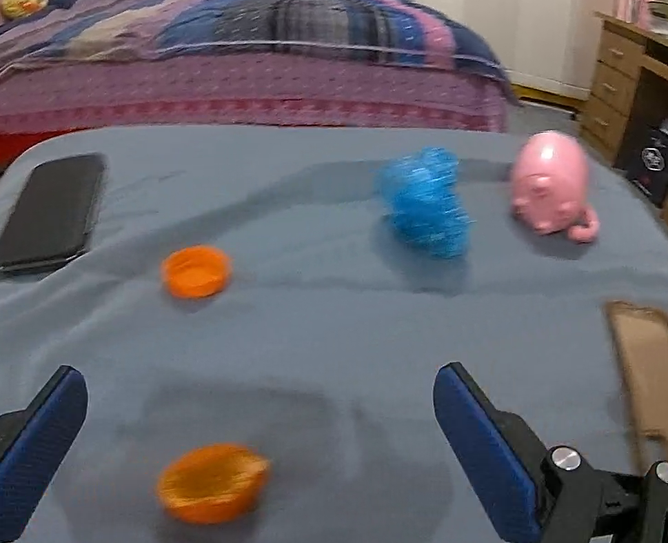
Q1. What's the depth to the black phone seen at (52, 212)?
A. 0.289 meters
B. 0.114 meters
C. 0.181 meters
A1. A.

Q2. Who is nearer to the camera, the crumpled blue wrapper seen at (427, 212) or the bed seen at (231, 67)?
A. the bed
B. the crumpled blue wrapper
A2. B.

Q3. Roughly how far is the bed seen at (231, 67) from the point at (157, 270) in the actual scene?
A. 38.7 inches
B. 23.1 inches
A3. A.

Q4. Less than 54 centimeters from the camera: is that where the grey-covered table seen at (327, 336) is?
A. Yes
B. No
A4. A.

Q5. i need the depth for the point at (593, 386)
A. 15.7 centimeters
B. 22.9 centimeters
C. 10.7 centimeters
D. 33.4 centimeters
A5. B.

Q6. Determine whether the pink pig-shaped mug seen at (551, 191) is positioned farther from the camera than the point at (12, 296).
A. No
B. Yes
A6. B.

